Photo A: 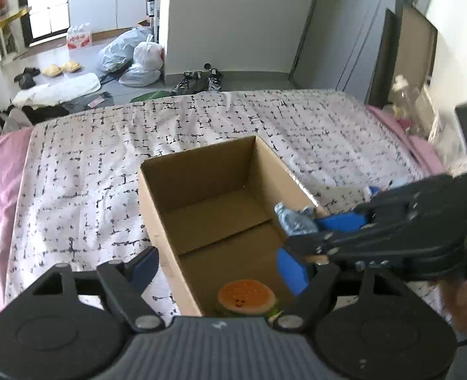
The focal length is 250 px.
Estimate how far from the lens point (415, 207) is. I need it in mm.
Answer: 135
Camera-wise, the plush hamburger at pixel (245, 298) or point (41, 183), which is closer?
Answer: plush hamburger at pixel (245, 298)
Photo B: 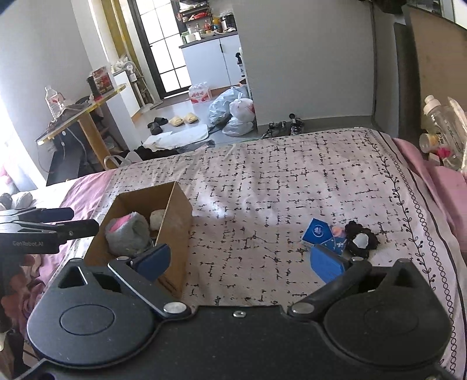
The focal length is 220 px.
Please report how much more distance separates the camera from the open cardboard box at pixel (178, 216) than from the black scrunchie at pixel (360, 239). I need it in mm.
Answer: 61
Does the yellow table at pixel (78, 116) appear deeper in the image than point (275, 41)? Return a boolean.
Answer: false
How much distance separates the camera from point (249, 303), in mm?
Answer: 290
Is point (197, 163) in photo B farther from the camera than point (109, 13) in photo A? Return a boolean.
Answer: false
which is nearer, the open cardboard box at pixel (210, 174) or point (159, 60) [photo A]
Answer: open cardboard box at pixel (210, 174)
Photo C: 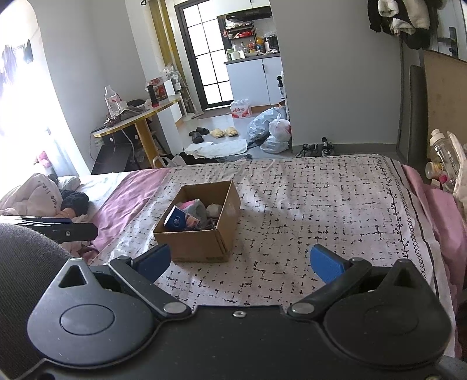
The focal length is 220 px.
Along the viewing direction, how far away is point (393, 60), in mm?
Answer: 1061
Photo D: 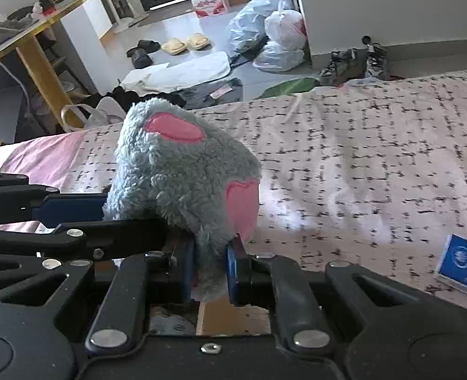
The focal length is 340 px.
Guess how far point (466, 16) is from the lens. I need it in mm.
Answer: 1152
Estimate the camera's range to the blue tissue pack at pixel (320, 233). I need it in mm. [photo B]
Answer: 339
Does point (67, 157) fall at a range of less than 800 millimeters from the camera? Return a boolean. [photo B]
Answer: false
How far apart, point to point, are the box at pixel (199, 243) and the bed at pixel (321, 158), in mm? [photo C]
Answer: 530
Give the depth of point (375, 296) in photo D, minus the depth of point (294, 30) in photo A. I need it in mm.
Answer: -1307
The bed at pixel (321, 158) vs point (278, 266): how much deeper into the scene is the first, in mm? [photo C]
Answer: 302
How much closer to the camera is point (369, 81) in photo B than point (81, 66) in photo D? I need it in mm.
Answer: 384
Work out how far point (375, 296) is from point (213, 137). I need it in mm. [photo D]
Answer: 95
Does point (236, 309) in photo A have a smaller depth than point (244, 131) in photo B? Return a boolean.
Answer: true
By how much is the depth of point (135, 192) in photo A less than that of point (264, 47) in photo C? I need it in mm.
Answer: 2132
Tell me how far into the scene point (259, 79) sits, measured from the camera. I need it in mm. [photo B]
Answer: 1338
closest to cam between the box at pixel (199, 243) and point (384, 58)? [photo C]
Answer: box at pixel (199, 243)
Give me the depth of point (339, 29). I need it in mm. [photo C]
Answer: 1057
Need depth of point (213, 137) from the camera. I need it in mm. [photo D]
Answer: 147
